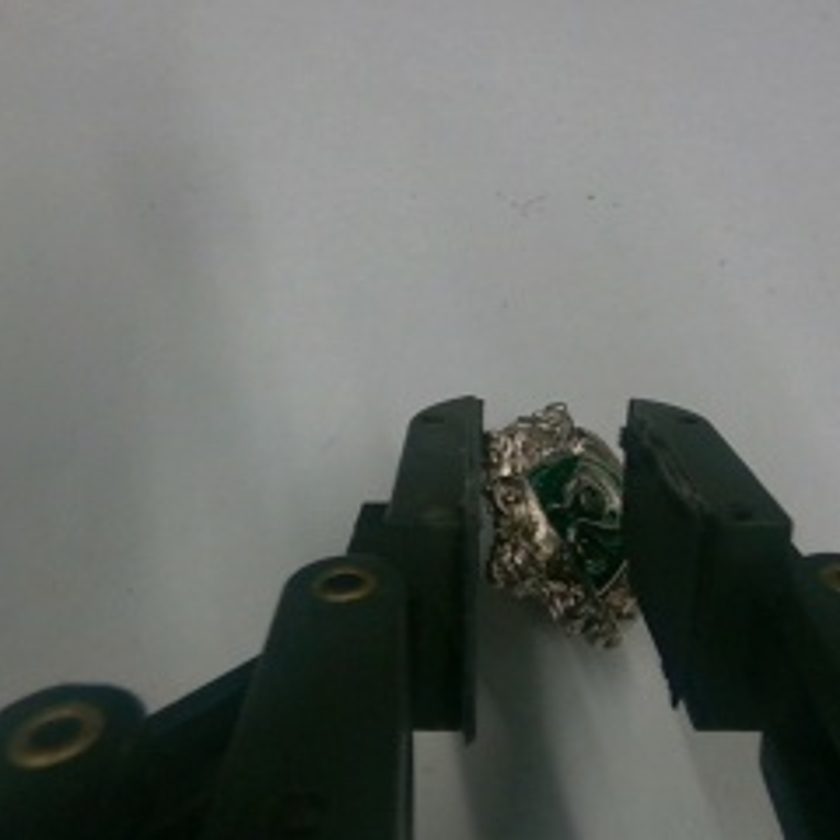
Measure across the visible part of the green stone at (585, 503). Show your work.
True size ≈ 1.6 cm
Endpoints: (562, 456), (618, 569)
Size in the image = √((618 − 562)² + (569 − 456)²) = 126 px
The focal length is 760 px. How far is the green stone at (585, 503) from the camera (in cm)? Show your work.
Depth = focal length × true size ÷ size in the image = 760 × 1.6 ÷ 126 = 9.7 cm
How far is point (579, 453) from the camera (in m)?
0.098
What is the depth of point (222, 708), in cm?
6.1
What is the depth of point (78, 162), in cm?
15.1
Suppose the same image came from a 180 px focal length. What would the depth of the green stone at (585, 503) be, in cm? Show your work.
Depth = focal length × true size ÷ size in the image = 180 × 1.6 ÷ 126 = 2.3 cm
